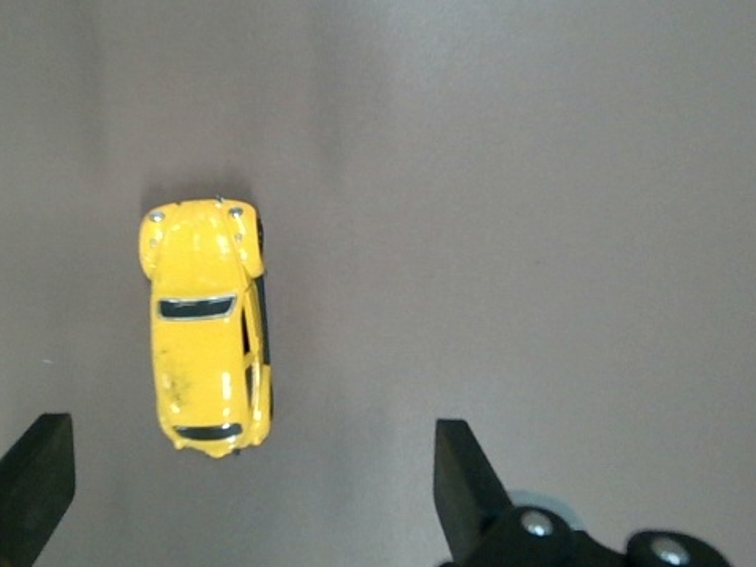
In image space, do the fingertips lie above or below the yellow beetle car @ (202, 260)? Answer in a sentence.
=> In the picture, the fingertips are below the yellow beetle car @ (202, 260).
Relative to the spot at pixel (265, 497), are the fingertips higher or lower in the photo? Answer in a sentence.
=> The fingertips are higher in the photo.
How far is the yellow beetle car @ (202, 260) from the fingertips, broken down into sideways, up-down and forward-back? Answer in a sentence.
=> 2.5 cm left, 3.1 cm up and 7.2 cm forward to get there.
